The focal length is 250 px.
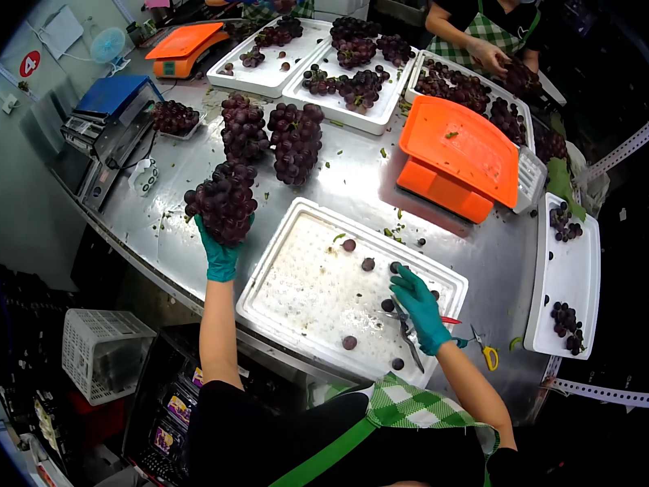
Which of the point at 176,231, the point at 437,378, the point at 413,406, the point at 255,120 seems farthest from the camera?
the point at 176,231

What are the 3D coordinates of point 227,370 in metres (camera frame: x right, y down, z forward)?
(-0.144, 0.185, 0.312)

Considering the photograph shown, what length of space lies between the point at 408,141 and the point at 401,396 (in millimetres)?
470

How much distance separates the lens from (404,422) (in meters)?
0.195

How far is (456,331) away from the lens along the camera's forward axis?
490 millimetres

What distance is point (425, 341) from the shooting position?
0.325m

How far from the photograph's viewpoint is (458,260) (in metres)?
0.539

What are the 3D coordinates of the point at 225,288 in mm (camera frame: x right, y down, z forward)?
(-183, 82, 427)

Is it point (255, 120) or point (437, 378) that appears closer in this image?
point (437, 378)

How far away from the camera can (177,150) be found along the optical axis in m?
0.631

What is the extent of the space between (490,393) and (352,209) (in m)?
0.464

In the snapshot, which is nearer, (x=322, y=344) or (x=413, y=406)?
(x=413, y=406)

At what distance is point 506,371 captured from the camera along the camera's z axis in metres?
0.469

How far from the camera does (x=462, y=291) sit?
0.479 meters

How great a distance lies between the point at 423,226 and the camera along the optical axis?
0.554 m

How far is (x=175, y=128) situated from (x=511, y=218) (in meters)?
1.035

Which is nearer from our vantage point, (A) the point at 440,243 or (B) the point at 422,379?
(B) the point at 422,379

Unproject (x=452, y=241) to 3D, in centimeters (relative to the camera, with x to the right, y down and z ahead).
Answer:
(31.0, -0.7, 54.9)

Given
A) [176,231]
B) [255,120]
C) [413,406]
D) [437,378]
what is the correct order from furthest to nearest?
1. [176,231]
2. [255,120]
3. [437,378]
4. [413,406]

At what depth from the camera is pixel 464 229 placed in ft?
1.834

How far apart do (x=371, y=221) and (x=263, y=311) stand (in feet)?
1.007

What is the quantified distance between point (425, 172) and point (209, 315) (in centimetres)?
52.2

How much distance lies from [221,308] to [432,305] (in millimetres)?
355
